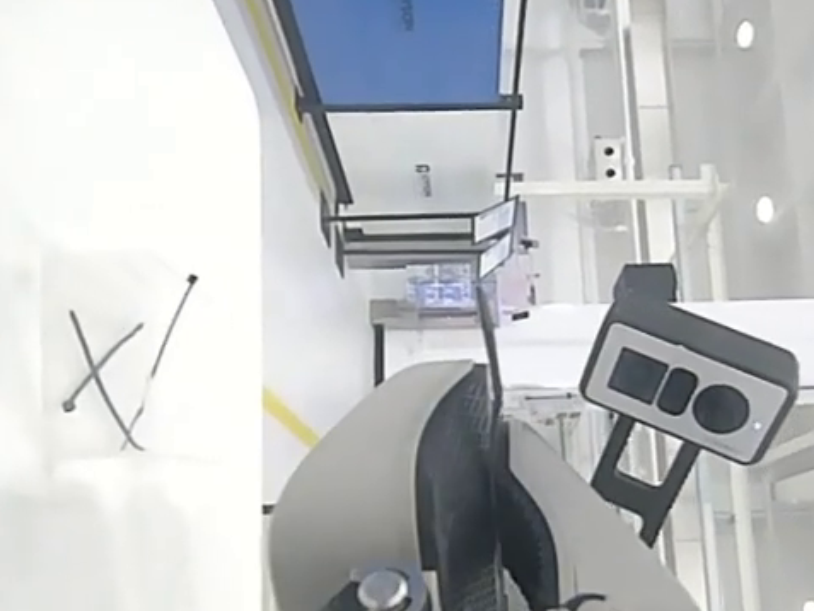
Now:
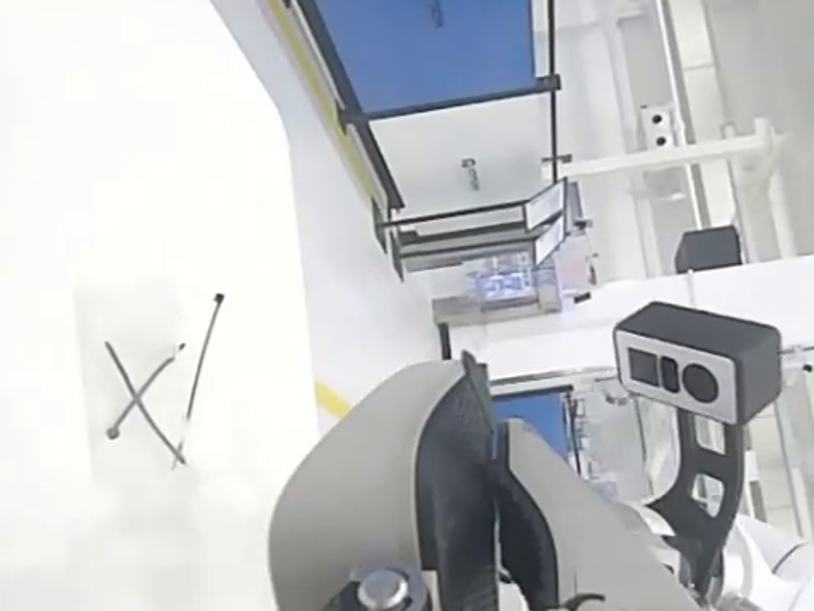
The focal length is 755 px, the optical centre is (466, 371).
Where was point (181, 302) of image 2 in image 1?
[148, 279]
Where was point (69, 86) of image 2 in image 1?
[61, 41]
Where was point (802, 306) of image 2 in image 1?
hidden
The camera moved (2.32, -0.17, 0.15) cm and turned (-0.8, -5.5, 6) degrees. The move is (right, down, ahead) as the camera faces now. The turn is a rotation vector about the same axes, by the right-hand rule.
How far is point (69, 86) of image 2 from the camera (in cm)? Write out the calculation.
In image 1: (61, 41)
Lens distortion: small
Corrected for the turn = (61, 41) rotated by (0.8, 5.5, -6) degrees = (117, 83)
Shift in x = 117 - 69 = 48 px
Pixels from centre = 117 - 466 = -349 px
Depth = (focal length * move right - pixels from centre * move ahead) / shift = (755 * 2.32 - (-349) * 0.15) / 48 = (1751.6 - (-52.35)) / 48 = 1803.95 / 48 = 37.6 cm
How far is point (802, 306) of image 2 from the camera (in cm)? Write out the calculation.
In image 1: hidden, so can't triangulate
Depth by eye ≈ 232.1 cm
